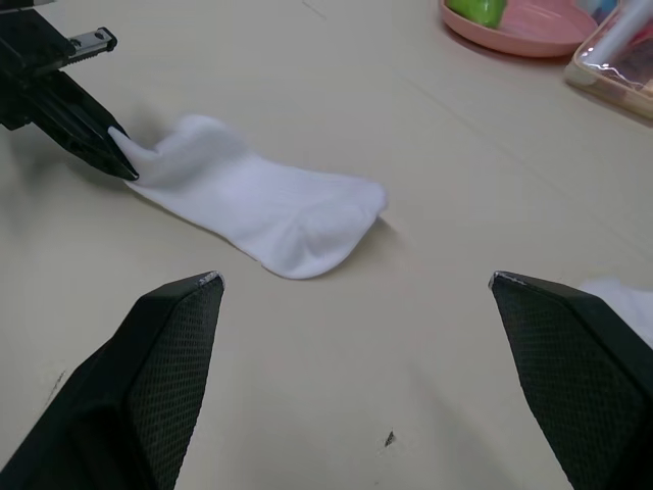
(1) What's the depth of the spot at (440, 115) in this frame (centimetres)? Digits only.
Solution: 36.4
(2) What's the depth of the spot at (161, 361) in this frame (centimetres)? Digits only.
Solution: 6.6
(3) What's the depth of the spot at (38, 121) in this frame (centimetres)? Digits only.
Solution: 23.0
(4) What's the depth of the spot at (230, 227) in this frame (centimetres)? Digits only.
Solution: 24.4
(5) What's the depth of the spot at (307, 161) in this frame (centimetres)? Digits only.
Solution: 29.4
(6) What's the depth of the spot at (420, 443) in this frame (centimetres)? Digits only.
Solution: 17.6
